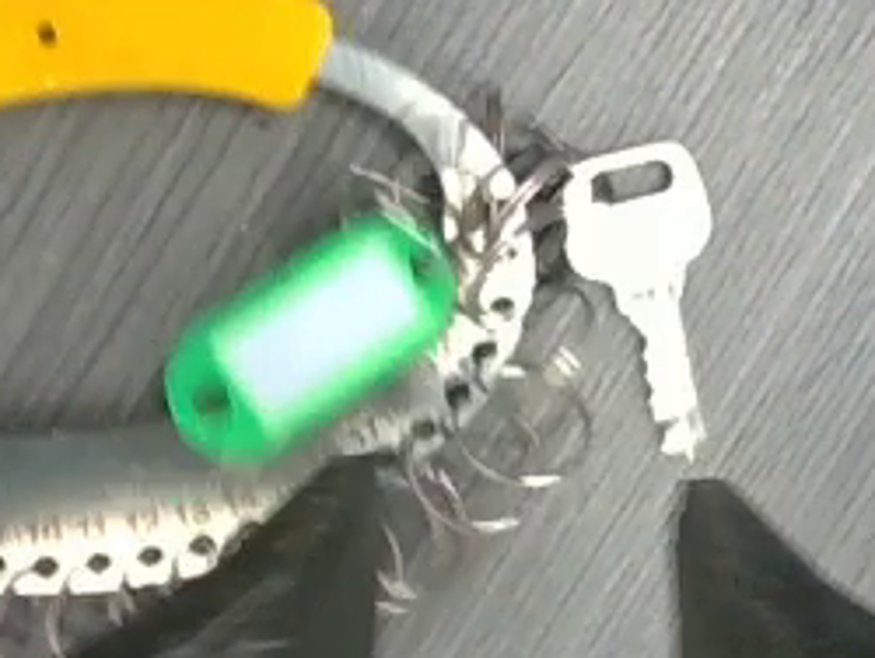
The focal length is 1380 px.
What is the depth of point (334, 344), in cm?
20.1
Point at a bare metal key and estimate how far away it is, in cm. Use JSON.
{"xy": [649, 281], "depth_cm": 22.8}
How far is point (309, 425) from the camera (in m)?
0.221
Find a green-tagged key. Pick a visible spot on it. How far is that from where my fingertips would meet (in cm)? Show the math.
Where the fingertips would meet: pixel (522, 491), depth ≈ 14.9 cm
Green-tagged key: pixel (309, 341), depth ≈ 20.0 cm
Ahead = object depth − fingertip depth = 20.0 − 14.9 = 5.1 cm
Right of the fingertips ≈ -3.2 cm
Down from the fingertips ≈ -1.6 cm
Straight-line distance = √(ahead² + right² + down²) = √(5.1² + (-3.2)² + (-1.6)²) = 6.2 cm
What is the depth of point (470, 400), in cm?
22.6
